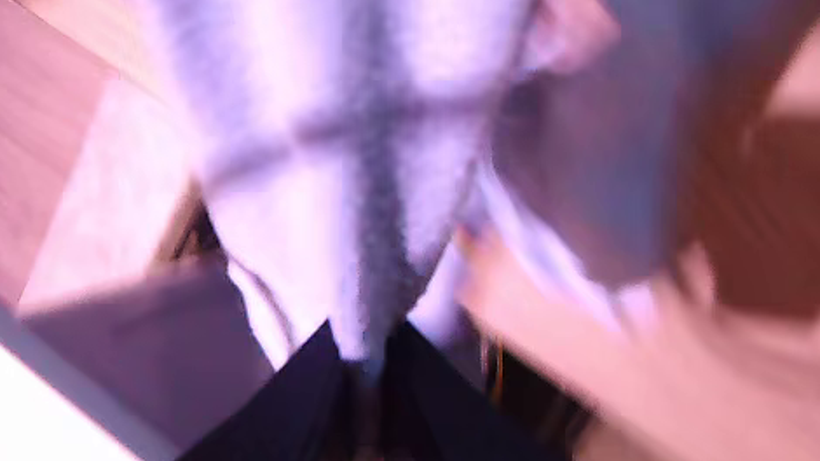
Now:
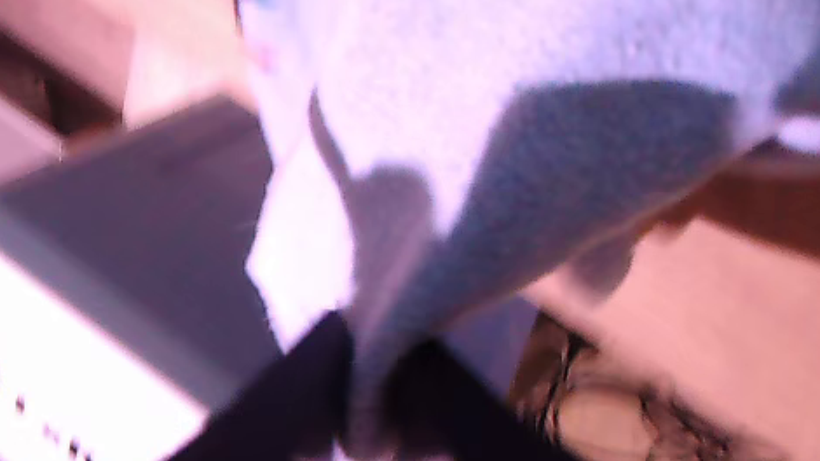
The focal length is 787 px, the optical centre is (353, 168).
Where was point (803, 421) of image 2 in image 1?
[723, 442]
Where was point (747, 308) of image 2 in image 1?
[682, 351]
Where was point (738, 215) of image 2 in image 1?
[674, 281]
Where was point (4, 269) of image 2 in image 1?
[24, 371]
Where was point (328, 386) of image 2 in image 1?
on the gripper
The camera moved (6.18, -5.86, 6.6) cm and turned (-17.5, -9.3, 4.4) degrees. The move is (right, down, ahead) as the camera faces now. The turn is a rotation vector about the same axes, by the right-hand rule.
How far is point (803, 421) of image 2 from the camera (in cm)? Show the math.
Same point in image 1: (723, 442)
Lens distortion: small
With the camera's turn undone = (723, 442) rotated by (17.5, 9.3, -4.4) degrees = (880, 170)
Parallax in y = 170 - 421 = -251 px
Pixels from centre = 170 - 168 = 2 px
Depth = (focal length * move down - pixels from centre * move ahead) / parallax = (787 * (-5.86) - 2 * 6.6) / (-251) = (-4611.82 - 13.2) / (-251) = -4625.02 / (-251) = 18.4 cm
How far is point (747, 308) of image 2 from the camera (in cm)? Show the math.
Same point in image 1: (682, 351)
Lens distortion: small
With the camera's turn undone = (682, 351) rotated by (17.5, 9.3, -4.4) degrees = (841, 80)
Parallax in y = 80 - 308 = -228 px
Pixels from centre = 80 - 168 = -88 px
Depth = (focal length * move down - pixels from centre * move ahead) / parallax = (787 * (-5.86) - (-88) * 6.6) / (-228) = (-4611.82 - (-580.8)) / (-228) = -4031.02 / (-228) = 17.7 cm
